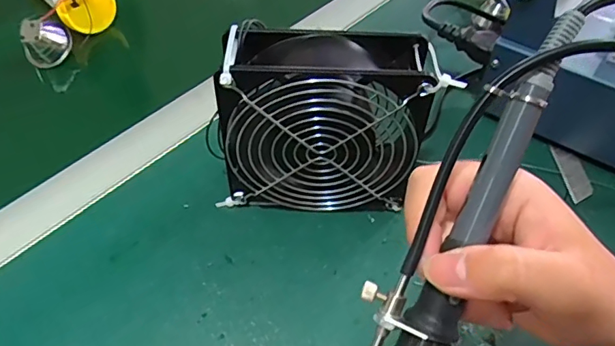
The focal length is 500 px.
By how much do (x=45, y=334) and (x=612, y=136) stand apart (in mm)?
429

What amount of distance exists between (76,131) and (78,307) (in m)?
0.824

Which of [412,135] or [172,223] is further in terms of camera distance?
[172,223]

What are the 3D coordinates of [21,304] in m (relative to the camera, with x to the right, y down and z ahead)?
(-0.176, 0.081, 0.309)

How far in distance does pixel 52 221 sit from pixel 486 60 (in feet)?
1.102

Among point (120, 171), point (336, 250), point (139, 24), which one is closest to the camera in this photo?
point (336, 250)

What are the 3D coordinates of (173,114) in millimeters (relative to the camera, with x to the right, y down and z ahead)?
(-105, -46, 394)

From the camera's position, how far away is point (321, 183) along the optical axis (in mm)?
331

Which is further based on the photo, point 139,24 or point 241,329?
point 139,24

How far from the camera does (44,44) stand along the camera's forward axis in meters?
0.446

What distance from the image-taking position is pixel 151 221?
34.6 centimetres

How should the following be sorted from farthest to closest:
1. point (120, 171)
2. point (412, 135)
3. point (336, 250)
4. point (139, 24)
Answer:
point (139, 24)
point (120, 171)
point (336, 250)
point (412, 135)

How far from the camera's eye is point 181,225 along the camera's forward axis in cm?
34.5

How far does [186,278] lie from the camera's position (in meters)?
0.320

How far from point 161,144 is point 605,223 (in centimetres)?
33.0

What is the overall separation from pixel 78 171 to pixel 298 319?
0.194m

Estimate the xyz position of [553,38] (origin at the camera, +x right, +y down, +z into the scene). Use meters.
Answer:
(0.094, -0.051, 0.192)

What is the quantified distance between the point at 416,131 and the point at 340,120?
0.044 m

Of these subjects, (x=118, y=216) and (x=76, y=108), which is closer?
(x=118, y=216)

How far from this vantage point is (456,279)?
18.6cm

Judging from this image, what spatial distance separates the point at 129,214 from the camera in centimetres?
34.7

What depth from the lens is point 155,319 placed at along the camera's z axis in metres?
0.303

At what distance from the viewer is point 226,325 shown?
11.87 inches
